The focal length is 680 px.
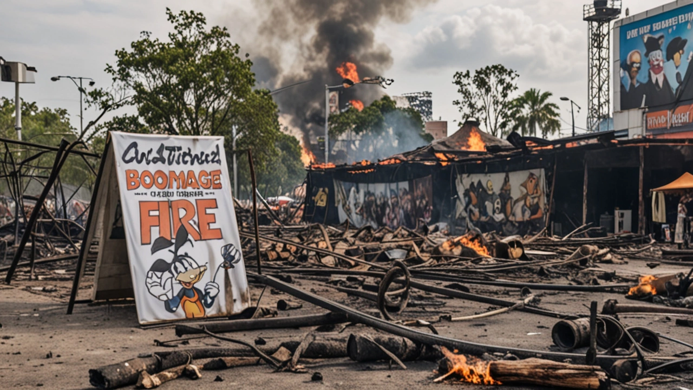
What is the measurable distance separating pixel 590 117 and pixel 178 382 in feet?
241

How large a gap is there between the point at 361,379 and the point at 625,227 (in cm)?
2280

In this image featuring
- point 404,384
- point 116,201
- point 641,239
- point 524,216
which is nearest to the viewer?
point 404,384

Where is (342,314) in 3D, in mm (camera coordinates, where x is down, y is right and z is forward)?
(1293, -44, 7383)

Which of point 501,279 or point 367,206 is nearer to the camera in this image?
point 501,279

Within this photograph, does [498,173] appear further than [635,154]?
Yes

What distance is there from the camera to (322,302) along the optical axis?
8.02 m

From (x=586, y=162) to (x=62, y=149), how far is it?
2066cm

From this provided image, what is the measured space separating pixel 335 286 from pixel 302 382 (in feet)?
21.7

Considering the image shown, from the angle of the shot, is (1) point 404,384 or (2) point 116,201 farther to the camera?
(2) point 116,201

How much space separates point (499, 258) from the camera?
1609 cm

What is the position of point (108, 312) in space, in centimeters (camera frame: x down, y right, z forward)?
(159, -322, 927)

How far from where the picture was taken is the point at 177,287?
824 cm

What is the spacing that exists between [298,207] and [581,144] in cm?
2199

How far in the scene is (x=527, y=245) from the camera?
1938cm

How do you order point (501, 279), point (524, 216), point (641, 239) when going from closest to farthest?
point (501, 279)
point (641, 239)
point (524, 216)

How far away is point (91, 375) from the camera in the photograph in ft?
17.6

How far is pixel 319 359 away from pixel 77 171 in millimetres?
58554

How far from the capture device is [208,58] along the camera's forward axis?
36.1 meters

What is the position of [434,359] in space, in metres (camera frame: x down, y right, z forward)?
(1.54, 0.82, 6.41)

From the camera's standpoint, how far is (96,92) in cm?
3497

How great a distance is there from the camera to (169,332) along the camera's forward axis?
7.80 meters

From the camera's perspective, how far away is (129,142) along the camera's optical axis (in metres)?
8.50
